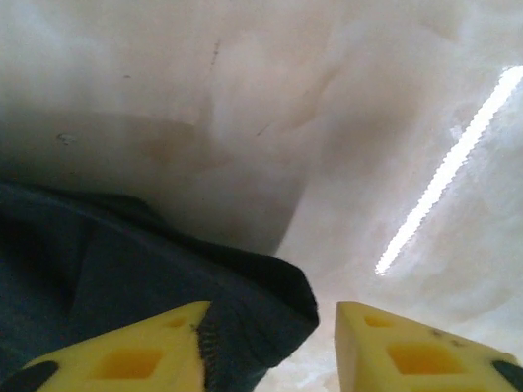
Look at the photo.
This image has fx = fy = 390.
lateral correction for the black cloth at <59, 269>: left
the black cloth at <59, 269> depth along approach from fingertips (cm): 4.0
